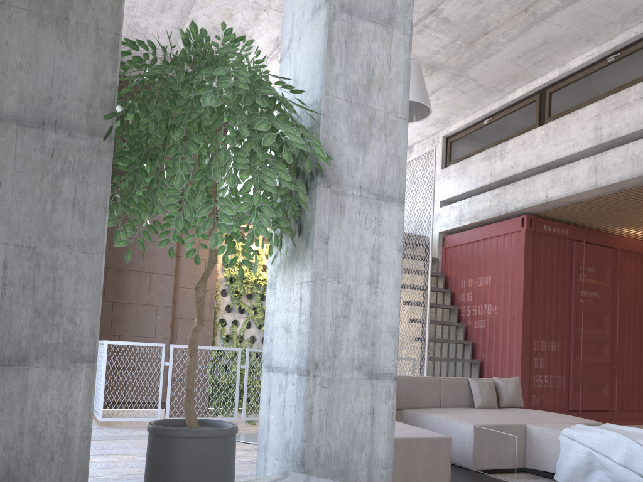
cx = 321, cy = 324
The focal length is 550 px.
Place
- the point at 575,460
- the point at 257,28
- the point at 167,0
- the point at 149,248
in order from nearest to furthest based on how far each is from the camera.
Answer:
1. the point at 575,460
2. the point at 167,0
3. the point at 257,28
4. the point at 149,248

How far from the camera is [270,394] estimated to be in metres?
2.39

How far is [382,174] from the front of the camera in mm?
2247

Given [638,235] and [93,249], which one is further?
[638,235]

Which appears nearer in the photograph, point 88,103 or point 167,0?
point 88,103

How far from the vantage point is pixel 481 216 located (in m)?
8.80

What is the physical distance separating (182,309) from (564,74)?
6586 mm

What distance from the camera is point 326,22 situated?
216 cm

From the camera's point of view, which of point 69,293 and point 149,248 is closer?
point 69,293

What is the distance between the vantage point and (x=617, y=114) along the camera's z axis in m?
6.76

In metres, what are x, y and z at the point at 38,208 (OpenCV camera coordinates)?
(-0.87, -0.35, 1.68)

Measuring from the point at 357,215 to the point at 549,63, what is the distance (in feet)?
22.6

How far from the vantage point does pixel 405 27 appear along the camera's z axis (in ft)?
7.61

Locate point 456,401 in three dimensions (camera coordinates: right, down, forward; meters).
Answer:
(1.50, 0.86, 6.08)

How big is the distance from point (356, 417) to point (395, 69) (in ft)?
4.72

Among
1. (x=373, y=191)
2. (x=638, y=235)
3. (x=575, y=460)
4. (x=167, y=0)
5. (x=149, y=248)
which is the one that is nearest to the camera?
(x=373, y=191)

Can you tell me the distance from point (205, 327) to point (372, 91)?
7213mm

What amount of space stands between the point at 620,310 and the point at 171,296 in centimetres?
728

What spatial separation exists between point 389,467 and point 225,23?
1787 millimetres

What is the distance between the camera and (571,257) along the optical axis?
8550 millimetres

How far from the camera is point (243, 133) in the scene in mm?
1758

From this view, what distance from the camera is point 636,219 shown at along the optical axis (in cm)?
826

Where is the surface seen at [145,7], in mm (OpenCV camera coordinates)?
(-2162, -3896, 6784)
